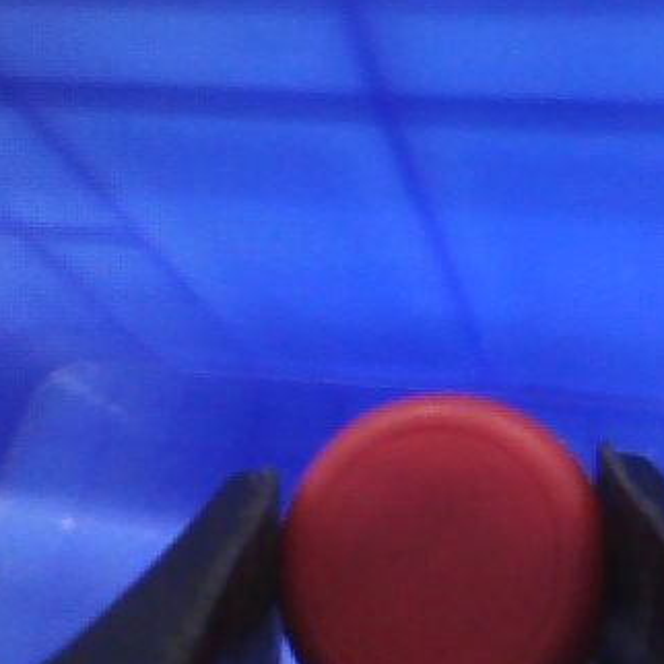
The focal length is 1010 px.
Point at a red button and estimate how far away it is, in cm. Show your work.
Position in the image: (446, 535)
Edges: (283, 573), (603, 573)
Size in the image = 603 - 283 = 320 px
Physical size ~ 3.4 cm
Distance from the camera = focal length * physical size / size in the image = 1010 * 3.4 / 320 = 10.7 cm
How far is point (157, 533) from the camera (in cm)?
25.4
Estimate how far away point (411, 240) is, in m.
0.187
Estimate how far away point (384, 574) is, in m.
0.107
